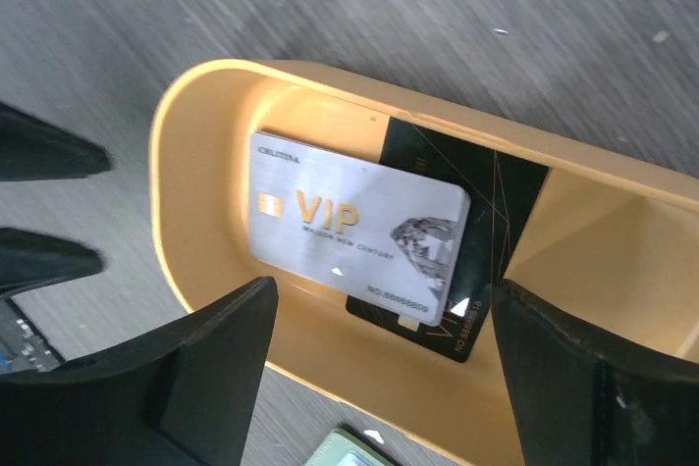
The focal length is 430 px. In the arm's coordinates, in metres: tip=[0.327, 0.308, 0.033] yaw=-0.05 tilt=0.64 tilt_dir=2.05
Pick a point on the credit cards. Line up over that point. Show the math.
Credit cards: pixel (356, 226)
Spot straight below the gripper: (388, 278)
Offset right in the image ≈ -0.012 m
Offset up in the image ≈ 0.018 m
Image right, in the arm's axes = (cos(yaw), sin(yaw)) = (cos(-0.05), sin(-0.05)) = (0.999, -0.050)
Image up, in the arm's axes = (-sin(yaw), cos(yaw)) = (0.050, 0.999)
Move = offset right * image right + offset up * image up = -0.012 * (0.999, -0.050) + 0.018 * (0.050, 0.999) = (-0.011, 0.019) m
Target = tip + move = (0.327, 0.308) + (-0.011, 0.019) = (0.316, 0.327) m
Distance to move = sqrt((-0.011)^2 + 0.019^2) = 0.022 m
Lined up to begin with (within 0.02 m)? 0.022 >= 0.02, so no
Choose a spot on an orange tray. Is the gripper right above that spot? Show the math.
Orange tray: pixel (204, 93)
Spot straight below the gripper: (388, 278)
Offset right in the image ≈ -0.053 m
Offset up in the image ≈ 0.064 m
Image right, in the arm's axes = (cos(yaw), sin(yaw)) = (cos(-0.05), sin(-0.05)) = (0.999, -0.050)
Image up, in the arm's axes = (-sin(yaw), cos(yaw)) = (0.050, 0.999)
Move = offset right * image right + offset up * image up = -0.053 * (0.999, -0.050) + 0.064 * (0.050, 0.999) = (-0.050, 0.067) m
Target = tip + move = (0.327, 0.308) + (-0.050, 0.067) = (0.277, 0.375) m
Distance to move = sqrt((-0.050)^2 + 0.067^2) = 0.084 m
Lined up (within 0.02 m)? 0.084 >= 0.02, so no
